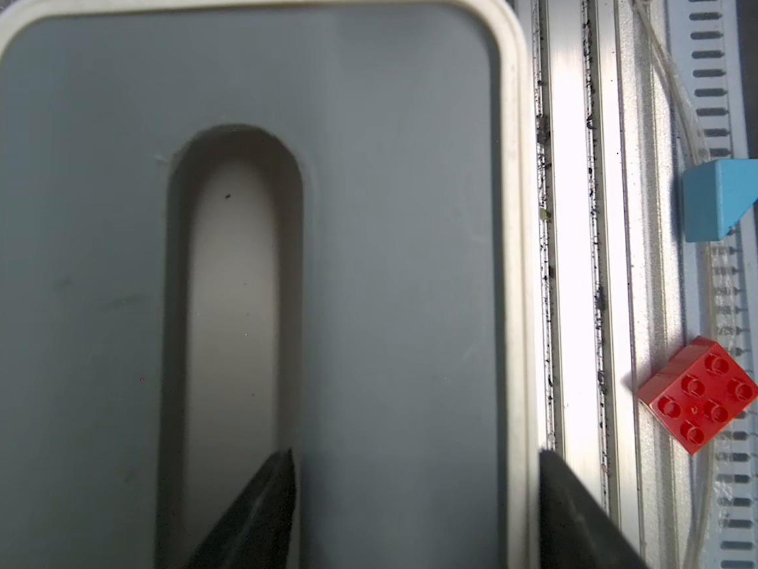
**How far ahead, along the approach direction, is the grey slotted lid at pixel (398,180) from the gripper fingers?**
Roughly 0.019 m ahead of the tips.

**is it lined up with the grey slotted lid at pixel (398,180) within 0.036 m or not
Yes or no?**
No.

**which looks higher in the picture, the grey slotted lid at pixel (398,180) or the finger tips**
The grey slotted lid at pixel (398,180) is higher in the picture.

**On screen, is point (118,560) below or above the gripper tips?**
Point (118,560) appears below the gripper tips in the image.

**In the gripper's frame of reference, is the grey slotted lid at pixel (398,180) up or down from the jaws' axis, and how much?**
You'd move 0.056 m up.

